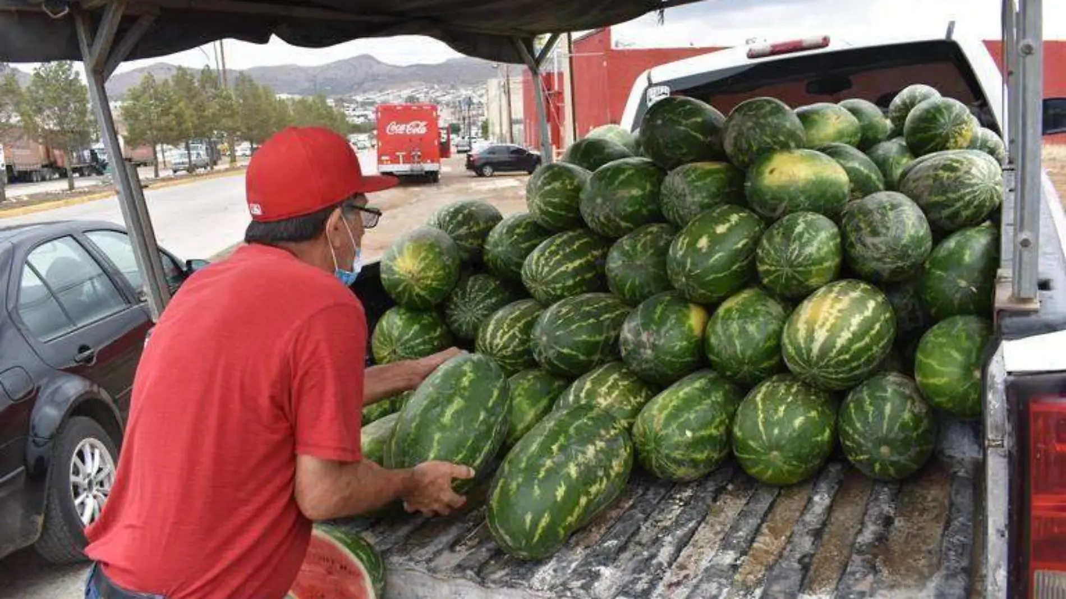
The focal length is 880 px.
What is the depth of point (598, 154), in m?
4.43
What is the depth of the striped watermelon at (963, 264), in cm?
293.0
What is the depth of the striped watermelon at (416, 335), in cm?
393.6
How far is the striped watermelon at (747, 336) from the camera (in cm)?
305.5
